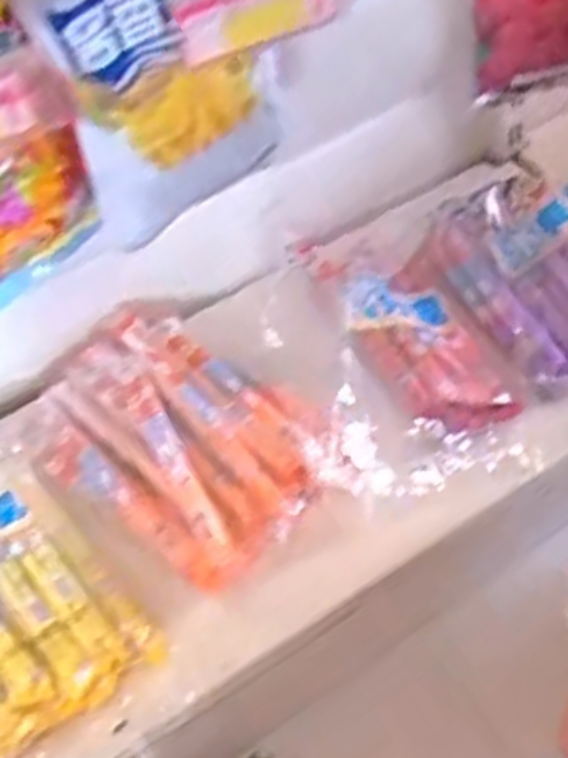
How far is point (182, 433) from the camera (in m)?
0.952
